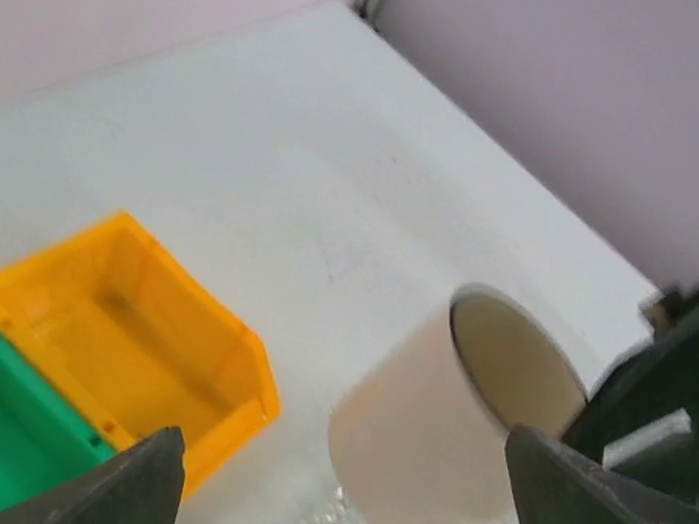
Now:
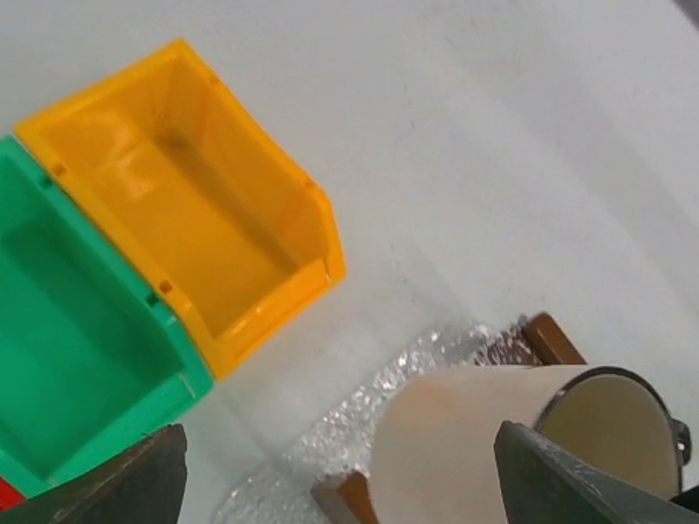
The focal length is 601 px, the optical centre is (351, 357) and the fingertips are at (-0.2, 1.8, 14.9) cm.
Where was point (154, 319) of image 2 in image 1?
[96, 459]
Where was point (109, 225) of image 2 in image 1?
[55, 372]
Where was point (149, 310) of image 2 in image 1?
[91, 450]
